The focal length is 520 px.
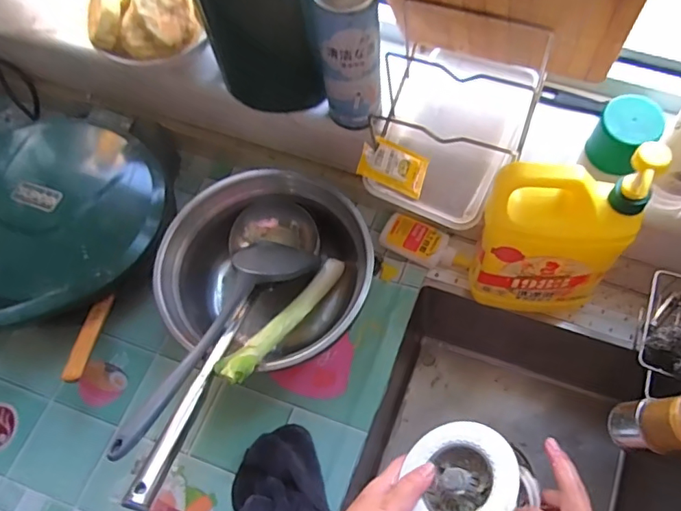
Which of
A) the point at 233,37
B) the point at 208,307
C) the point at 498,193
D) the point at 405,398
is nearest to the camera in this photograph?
the point at 498,193

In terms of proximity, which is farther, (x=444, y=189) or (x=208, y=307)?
(x=208, y=307)

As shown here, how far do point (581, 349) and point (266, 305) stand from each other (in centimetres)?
51.3

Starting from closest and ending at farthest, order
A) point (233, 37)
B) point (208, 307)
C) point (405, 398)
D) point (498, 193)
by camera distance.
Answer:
point (498, 193)
point (233, 37)
point (208, 307)
point (405, 398)

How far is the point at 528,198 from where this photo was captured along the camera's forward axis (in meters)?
0.495

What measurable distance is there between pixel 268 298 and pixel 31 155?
1.429 feet

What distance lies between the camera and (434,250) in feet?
2.298

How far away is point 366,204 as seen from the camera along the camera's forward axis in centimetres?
76.6

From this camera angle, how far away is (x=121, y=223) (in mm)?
699

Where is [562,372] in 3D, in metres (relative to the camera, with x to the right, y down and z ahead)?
(0.373, 0.195, 0.821)

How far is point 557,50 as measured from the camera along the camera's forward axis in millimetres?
530

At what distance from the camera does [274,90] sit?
25.81 inches

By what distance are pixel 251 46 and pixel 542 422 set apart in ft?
2.269

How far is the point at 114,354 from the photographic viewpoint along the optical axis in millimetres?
720

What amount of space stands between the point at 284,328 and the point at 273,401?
131 mm

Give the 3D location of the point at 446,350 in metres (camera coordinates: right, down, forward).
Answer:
(0.187, 0.167, 0.885)

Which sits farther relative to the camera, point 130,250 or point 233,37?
point 130,250

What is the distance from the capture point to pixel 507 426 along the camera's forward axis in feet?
2.640

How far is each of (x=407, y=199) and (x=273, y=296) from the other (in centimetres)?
21.5

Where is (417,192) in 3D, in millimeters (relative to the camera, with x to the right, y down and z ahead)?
(92, -72, 606)

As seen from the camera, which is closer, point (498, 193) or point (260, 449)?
point (498, 193)

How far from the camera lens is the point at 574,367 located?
810 millimetres

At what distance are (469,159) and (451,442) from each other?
0.337 meters
